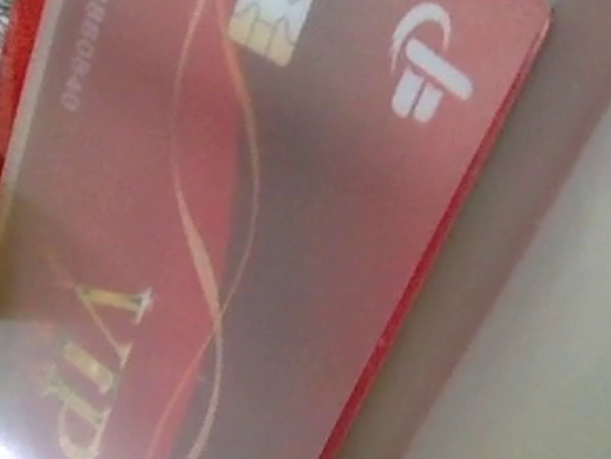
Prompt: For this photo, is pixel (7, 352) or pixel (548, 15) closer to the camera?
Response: Pixel (548, 15).

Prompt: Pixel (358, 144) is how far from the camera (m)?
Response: 0.083 m.

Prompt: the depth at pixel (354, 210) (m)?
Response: 0.085 m.

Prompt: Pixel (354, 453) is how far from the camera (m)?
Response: 0.090 m.

